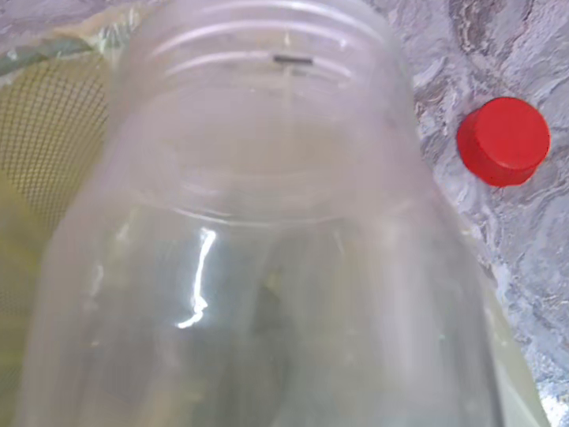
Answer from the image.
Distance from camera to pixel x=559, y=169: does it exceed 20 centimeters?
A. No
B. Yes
B
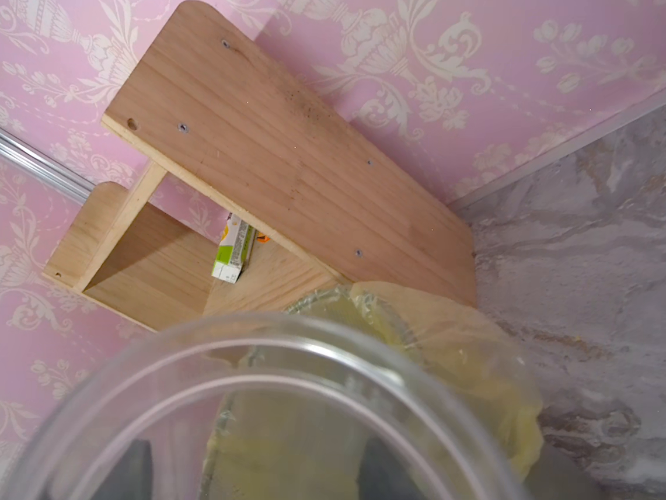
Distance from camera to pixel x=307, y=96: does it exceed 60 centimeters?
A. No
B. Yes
A
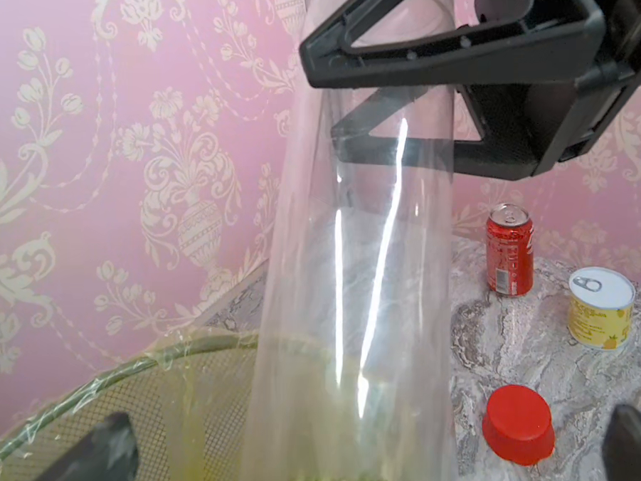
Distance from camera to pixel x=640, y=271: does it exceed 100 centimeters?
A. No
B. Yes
A
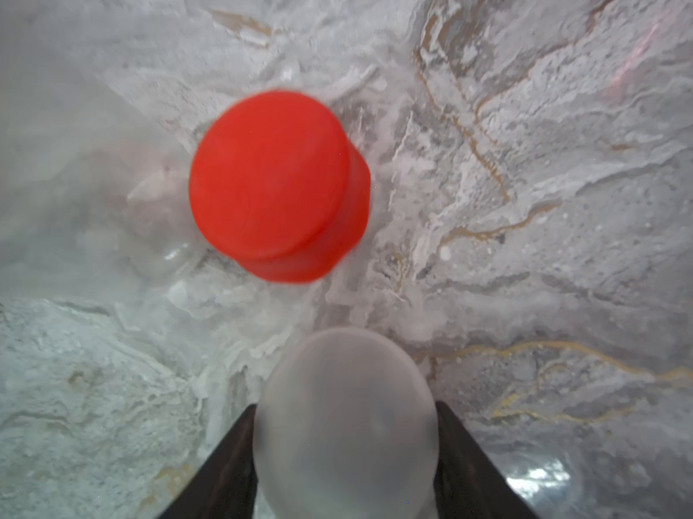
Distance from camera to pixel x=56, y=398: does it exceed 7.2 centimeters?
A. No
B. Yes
B
